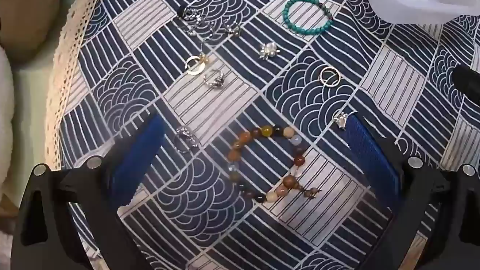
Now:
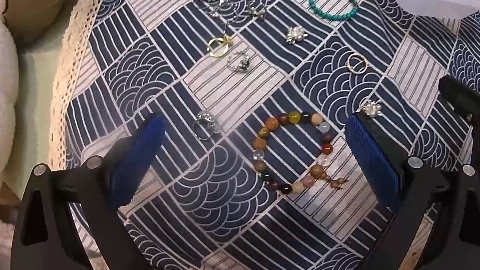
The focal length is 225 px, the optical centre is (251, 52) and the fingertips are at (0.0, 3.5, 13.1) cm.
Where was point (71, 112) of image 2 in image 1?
[64, 128]
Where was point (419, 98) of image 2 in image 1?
[396, 108]
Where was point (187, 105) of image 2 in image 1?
[167, 121]
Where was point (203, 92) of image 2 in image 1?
[182, 108]
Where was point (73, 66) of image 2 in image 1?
[64, 84]
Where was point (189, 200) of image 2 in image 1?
[172, 207]
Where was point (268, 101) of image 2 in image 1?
[241, 116]
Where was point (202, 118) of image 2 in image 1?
[180, 132]
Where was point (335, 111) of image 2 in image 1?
[307, 124]
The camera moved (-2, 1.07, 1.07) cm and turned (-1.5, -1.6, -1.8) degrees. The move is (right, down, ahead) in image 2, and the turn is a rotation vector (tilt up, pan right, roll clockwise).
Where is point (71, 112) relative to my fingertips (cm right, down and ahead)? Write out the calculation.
Same point in image 1: (64, 128)
Lens distortion: too large to triangulate
Depth by eye ≈ 18.7 cm
Right of the camera ≈ -20.4 cm
Down from the camera ≈ 6.9 cm
From the fingertips = (right, down, depth) - fingertips = (-20.4, 6.9, 18.7) - (0.0, 3.5, 13.1) = (-20.4, 3.4, 5.6) cm
Between the fingers? no
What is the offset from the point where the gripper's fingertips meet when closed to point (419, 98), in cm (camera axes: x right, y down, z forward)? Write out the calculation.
Same point in image 1: (396, 108)
Lens distortion: too large to triangulate
Depth by eye ≈ 18.6 cm
Right of the camera ≈ 17.8 cm
Down from the camera ≈ 5.0 cm
From the fingertips = (right, down, depth) - fingertips = (17.8, 5.0, 18.6) - (0.0, 3.5, 13.1) = (17.8, 1.5, 5.5) cm
Between the fingers? no
